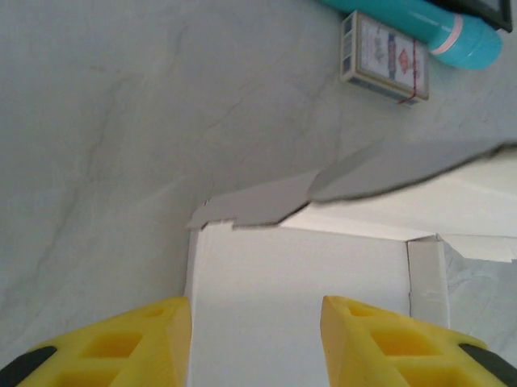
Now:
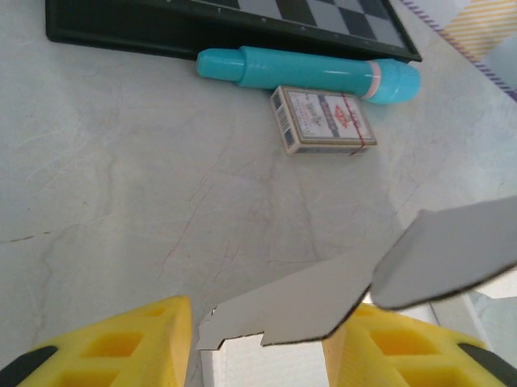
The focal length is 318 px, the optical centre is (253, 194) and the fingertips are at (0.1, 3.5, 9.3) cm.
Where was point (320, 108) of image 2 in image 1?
[386, 46]
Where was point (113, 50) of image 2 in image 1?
out of view
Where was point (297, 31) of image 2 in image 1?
out of view
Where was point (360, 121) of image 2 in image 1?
[421, 72]
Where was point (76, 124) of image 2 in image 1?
out of view
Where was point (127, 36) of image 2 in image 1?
out of view
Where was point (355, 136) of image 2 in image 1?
[409, 84]
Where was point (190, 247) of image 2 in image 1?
[229, 127]
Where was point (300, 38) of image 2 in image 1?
out of view
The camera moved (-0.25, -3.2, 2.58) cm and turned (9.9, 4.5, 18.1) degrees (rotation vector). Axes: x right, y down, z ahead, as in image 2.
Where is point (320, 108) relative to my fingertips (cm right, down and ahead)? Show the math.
Same point in image 1: (386, 46)
Lens distortion: small, but the parallax is too slight for a reliable depth
Estimated depth ≈ 28.1 cm
Right of the camera = (x - centre x) · depth / focal length = (320 - 253) · 28.1 / 318 = 5.9 cm
Down from the camera = (y - centre y) · depth / focal length = (108 - 194) · 28.1 / 318 = -7.6 cm
Offset = (right, down, depth) - fingertips = (5.9, -7.6, 28.1) - (0.1, 3.5, 9.3) = (5.8, -11.1, 18.8) cm
Between the fingers? no
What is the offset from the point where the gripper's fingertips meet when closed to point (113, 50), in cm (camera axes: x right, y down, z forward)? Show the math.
Same point in image 1: out of view, so can't triangulate
Estimated depth ≈ 24.1 cm
Right of the camera ≈ -10.8 cm
Down from the camera ≈ -11.1 cm
Offset = (right, down, depth) - fingertips = (-10.8, -11.1, 24.1) - (0.1, 3.5, 9.3) = (-10.9, -14.6, 14.8) cm
Between the fingers? no
